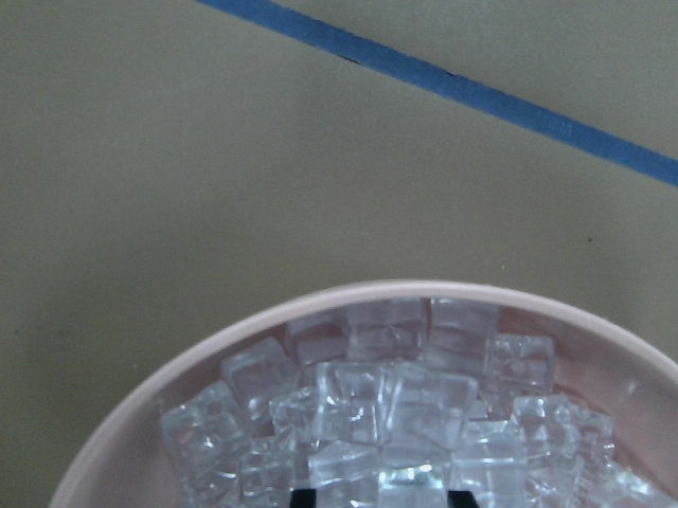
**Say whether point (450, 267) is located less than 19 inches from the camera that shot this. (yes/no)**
Yes

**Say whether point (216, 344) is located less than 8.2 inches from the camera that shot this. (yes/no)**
Yes

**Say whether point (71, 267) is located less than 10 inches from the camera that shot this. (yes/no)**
Yes

